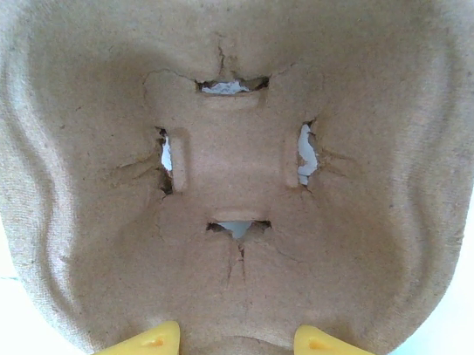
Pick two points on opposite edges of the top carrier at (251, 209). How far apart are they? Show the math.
Actual size ≈ 10.2 cm
Opposite edges: (0, 209), (467, 209)
Apparent size = 467 - 0 = 467 px
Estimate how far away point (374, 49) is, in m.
0.07
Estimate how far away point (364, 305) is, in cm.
8.7
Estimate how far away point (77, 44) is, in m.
0.07
